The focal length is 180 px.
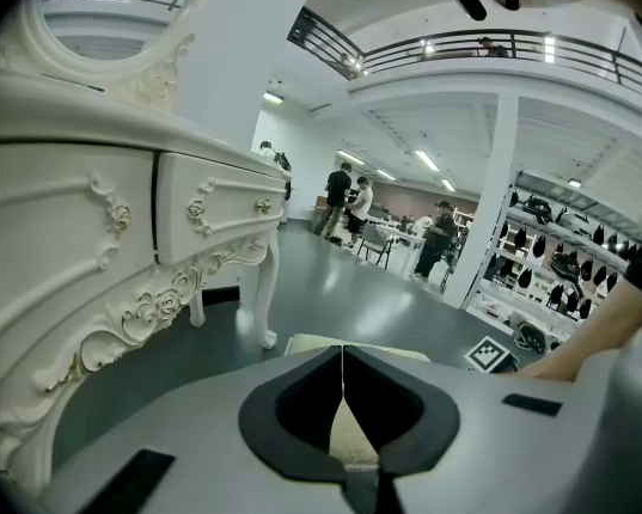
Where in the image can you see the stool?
[318, 346]

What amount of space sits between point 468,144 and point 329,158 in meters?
3.19

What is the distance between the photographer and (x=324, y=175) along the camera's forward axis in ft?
14.48

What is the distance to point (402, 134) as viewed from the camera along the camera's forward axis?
3416 mm

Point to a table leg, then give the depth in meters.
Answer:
(267, 304), 0.714 meters

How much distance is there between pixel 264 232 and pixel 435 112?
3317 millimetres

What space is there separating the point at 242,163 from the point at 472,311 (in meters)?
2.72

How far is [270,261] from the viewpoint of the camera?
63.4 cm

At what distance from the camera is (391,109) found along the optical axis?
8.264 feet

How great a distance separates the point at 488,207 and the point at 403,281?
4.118 ft

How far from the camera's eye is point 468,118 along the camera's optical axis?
1.77m

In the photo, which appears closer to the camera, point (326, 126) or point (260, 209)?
point (260, 209)

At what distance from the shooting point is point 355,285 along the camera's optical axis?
171.9 cm

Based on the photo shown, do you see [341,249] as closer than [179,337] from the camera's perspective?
No

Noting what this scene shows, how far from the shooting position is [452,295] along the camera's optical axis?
5.085 ft

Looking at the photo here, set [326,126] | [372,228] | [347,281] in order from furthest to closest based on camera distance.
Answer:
[326,126], [372,228], [347,281]

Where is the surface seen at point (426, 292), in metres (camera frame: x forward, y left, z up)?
(1.866, -1.218, -0.414)

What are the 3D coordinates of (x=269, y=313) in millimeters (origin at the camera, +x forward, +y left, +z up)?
(1077, 320, -348)

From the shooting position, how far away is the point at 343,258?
2.47m
